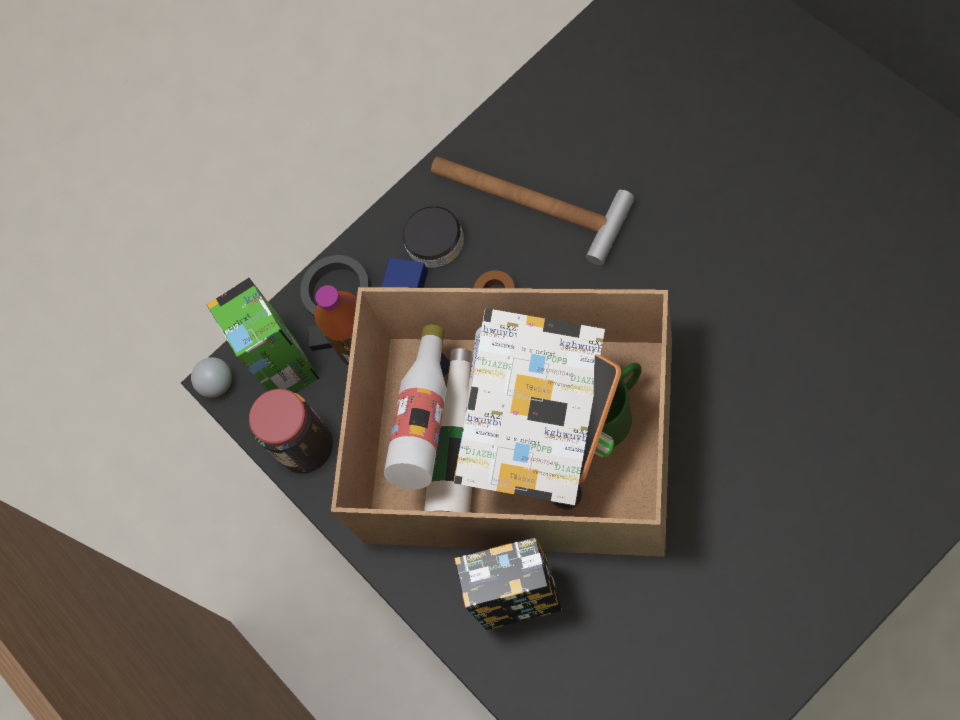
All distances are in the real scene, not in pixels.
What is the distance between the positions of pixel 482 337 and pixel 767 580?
0.474 m

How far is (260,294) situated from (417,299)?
0.683 ft

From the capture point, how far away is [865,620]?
5.404ft

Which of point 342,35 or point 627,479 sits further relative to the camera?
point 342,35

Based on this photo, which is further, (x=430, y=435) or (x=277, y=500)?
(x=277, y=500)

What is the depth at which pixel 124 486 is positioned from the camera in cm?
281.5

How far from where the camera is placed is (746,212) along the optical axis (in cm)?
187.0

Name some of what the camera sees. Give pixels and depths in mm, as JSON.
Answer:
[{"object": "book", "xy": [529, 406], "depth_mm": 1647}, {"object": "jar", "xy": [290, 431], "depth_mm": 1714}]

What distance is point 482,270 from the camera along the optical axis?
6.247 feet

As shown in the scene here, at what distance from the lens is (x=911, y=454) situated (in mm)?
1711

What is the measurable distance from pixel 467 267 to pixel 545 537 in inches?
17.35

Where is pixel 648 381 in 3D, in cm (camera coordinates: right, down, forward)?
(22.8, 2.9, 180.1)

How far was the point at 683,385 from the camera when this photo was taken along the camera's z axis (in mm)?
1794

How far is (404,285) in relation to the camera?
74.07 inches

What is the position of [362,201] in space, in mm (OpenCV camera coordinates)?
(-262, -353, 2969)

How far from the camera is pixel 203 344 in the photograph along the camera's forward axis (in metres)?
2.905

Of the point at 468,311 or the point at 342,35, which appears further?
the point at 342,35

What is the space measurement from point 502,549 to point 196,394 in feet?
1.853
